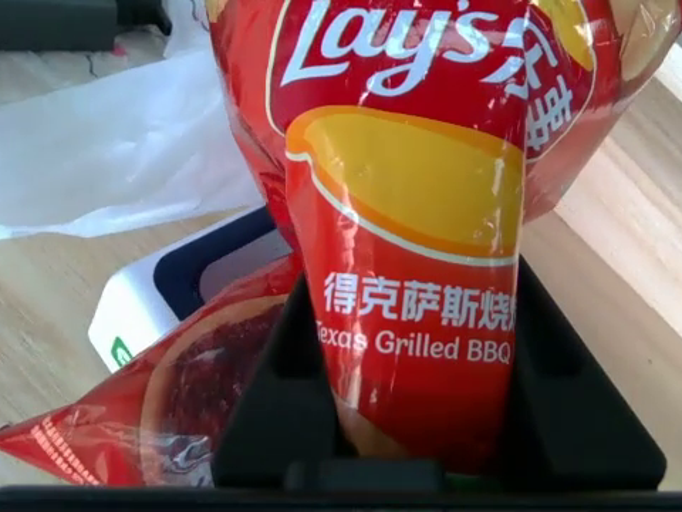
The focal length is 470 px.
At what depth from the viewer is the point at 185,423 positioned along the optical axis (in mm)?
88

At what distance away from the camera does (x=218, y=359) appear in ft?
0.31

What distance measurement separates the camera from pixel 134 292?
0.16 metres

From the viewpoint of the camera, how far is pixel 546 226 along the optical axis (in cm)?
40.0

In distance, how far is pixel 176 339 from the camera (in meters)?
0.10

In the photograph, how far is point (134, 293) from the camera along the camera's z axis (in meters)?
0.16

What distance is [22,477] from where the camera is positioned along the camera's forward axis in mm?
169
